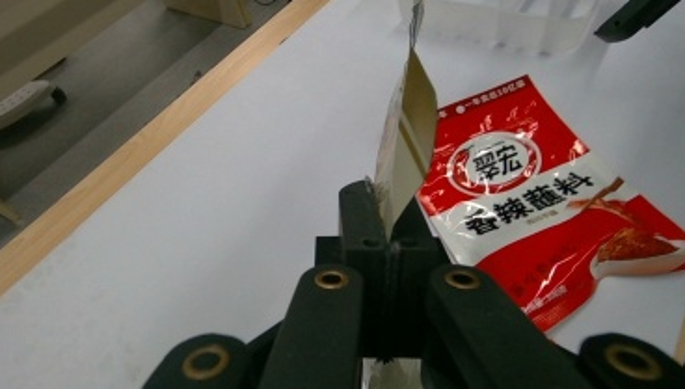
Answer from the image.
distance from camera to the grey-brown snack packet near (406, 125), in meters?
0.096 meters
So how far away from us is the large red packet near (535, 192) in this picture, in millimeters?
351 millimeters
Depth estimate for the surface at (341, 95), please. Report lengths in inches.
18.6 inches
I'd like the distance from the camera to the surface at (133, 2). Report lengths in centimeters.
135.7 centimeters
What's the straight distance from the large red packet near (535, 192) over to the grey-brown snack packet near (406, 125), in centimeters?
29.7 centimeters
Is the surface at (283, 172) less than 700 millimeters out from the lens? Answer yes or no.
yes
